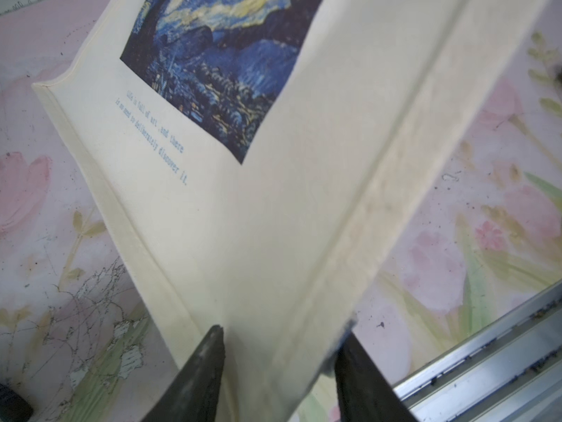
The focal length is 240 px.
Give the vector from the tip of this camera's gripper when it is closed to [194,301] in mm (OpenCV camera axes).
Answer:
(-43, -5, 25)

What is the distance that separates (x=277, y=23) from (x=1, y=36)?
0.576 metres

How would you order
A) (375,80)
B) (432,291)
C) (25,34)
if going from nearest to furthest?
(375,80) → (432,291) → (25,34)

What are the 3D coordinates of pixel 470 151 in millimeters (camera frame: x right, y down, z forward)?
(231, -68, 289)

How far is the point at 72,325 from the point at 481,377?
0.410 m

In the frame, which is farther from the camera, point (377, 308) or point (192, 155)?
point (377, 308)

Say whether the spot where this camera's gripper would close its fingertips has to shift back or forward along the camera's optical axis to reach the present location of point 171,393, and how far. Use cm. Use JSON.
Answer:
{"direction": "back", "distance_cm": 3.2}

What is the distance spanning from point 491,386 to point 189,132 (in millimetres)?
325

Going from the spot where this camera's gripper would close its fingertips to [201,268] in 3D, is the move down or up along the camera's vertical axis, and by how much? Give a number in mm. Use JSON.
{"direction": "up", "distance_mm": 21}

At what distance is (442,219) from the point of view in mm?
267

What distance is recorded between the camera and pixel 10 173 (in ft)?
1.005

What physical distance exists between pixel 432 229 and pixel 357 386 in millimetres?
244

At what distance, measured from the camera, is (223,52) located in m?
0.120

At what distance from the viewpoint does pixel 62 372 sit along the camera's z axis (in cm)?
24.0

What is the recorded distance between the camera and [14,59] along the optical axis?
364mm

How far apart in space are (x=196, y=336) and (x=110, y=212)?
0.331ft

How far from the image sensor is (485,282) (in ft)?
0.813

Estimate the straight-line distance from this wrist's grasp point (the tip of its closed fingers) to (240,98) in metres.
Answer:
0.101

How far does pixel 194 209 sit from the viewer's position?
0.125 metres

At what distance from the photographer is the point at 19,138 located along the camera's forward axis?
12.68 inches

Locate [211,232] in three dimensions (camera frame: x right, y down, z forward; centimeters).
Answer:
(-3.5, 1.0, 11.8)

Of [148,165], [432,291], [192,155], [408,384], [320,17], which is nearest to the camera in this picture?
[320,17]

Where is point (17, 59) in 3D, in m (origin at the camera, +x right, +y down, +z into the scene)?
(-0.418, -0.224, 0.364)

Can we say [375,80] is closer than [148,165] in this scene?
Yes

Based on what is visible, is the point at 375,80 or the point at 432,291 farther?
the point at 432,291

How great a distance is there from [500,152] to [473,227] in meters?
0.101

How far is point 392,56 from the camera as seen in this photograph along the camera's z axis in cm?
6.3
